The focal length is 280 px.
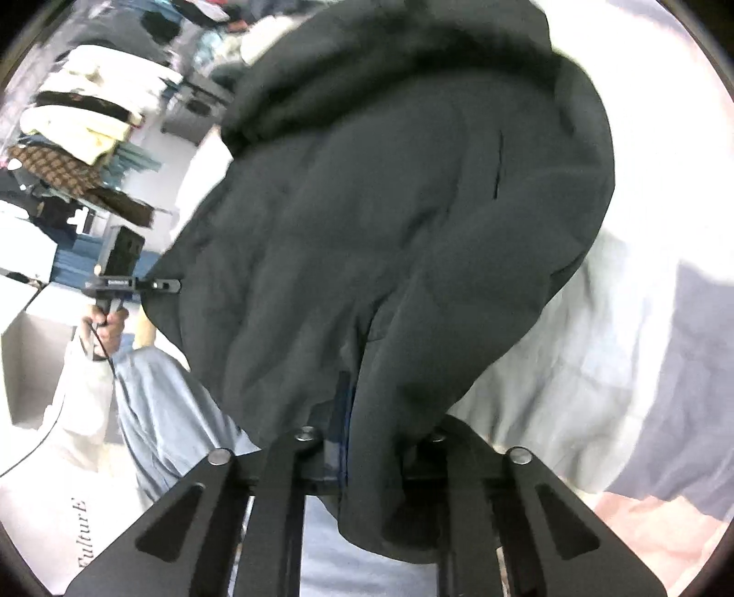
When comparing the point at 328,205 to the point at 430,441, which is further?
the point at 328,205

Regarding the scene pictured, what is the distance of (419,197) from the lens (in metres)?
0.175

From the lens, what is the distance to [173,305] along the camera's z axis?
291mm

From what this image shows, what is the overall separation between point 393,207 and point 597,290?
0.142 metres

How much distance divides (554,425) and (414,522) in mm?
105

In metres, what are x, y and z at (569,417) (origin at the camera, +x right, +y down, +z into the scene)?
(0.116, 0.063, 0.119)

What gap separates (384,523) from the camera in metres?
0.069

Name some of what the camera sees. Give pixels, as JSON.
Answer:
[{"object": "colour-block blanket", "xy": [642, 358]}]

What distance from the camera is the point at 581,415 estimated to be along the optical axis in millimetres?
118

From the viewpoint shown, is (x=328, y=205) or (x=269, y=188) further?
(x=269, y=188)

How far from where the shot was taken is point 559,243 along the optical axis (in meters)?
0.099

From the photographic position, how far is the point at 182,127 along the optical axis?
145.8 cm

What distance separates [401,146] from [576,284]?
0.152 m

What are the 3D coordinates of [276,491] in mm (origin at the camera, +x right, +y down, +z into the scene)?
(-22, 47, 58)

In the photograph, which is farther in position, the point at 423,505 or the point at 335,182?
the point at 335,182

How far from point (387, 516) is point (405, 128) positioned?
0.754 feet

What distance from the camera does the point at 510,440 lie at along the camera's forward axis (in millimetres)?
132

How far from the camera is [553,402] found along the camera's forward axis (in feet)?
0.411
